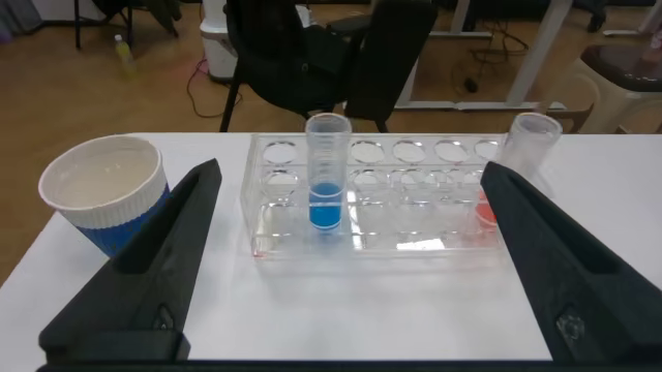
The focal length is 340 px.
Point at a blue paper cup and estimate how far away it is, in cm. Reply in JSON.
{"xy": [103, 191], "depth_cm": 24.1}
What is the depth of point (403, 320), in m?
0.251
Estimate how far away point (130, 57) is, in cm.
185.6
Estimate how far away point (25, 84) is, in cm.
181.3
